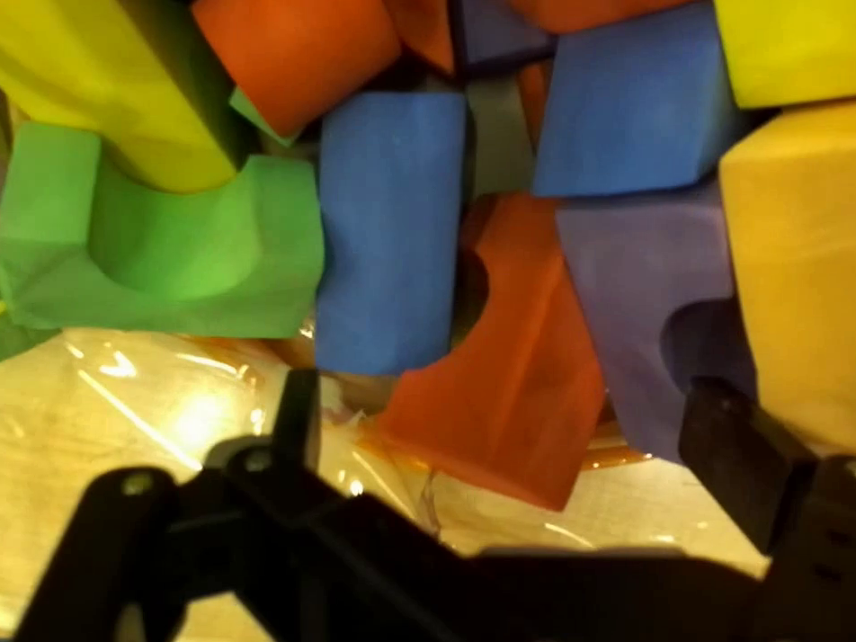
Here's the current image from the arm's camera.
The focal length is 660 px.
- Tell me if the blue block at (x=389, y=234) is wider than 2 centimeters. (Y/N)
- Y
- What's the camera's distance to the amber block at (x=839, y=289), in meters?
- About 0.116 meters
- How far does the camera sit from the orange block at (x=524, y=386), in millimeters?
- About 159 millimeters
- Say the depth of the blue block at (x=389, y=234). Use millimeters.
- About 161 millimeters
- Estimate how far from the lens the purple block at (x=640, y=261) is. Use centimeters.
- About 14.0 centimeters
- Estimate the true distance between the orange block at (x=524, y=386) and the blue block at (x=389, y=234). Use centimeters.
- About 4.9 centimeters
